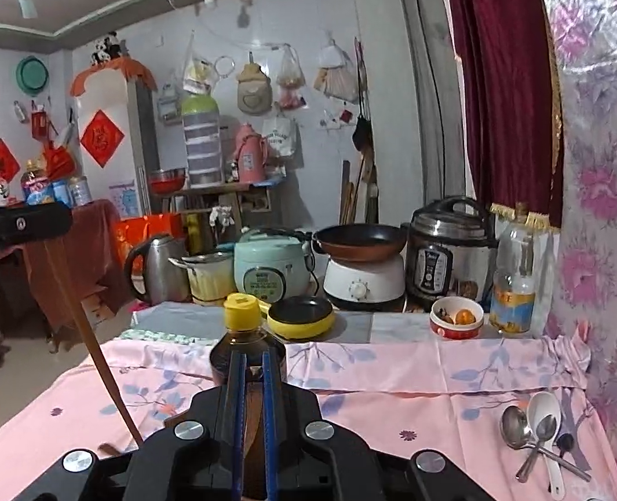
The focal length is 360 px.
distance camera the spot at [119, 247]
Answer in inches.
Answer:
79.3 inches.
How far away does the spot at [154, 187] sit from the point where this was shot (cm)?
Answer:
209.1 centimetres.
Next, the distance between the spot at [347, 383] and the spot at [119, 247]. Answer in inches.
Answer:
75.7 inches.
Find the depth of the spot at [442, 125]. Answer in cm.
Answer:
207.6 centimetres.
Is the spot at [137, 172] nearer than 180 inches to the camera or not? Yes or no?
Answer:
Yes.
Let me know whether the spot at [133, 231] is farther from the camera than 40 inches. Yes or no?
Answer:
Yes.
